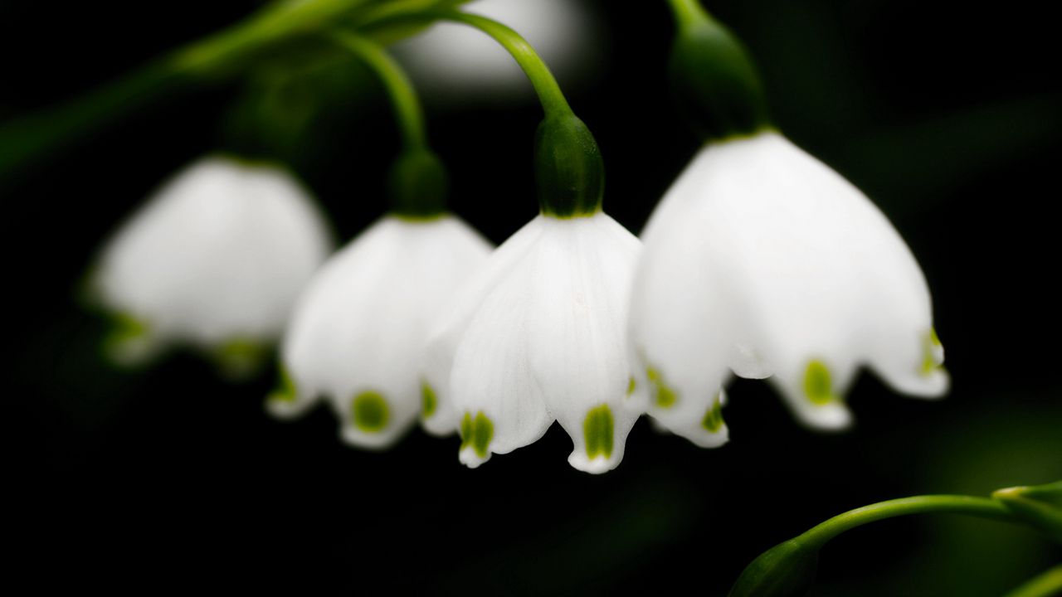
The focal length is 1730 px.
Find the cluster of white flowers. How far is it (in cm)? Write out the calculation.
Position in the image: (543, 304)
Opposite edges: (103, 291), (925, 310)
Size in pixels = sqrt((925 - 103)**2 + (310 - 291)**2) = 822 px
Physical size ~ 5.0 cm
Distance from the camera = focal length * physical size / size in pixels = 1730 * 5.0 / 822 = 10.5 cm
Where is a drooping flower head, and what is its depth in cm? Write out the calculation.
Position in the image: (382, 292)
Opposite edges: (346, 439), (406, 79)
Size in pixels = sqrt((406 - 346)**2 + (439 - 79)**2) = 365 px
Physical size ~ 2.6 cm
Distance from the camera = focal length * physical size / size in pixels = 1730 * 2.6 / 365 = 12.3 cm
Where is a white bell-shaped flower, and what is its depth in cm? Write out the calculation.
Position in the image: (776, 289)
Opposite edges: (644, 250), (939, 342)
Size in pixels = sqrt((939 - 644)**2 + (342 - 250)**2) = 309 px
Physical size ~ 1.7 cm
Distance from the camera = focal length * physical size / size in pixels = 1730 * 1.7 / 309 = 9.5 cm
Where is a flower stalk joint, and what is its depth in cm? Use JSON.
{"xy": [567, 168], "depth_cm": 10.7}
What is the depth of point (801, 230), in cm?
9.6
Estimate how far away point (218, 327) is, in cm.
15.5
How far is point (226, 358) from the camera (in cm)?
15.7
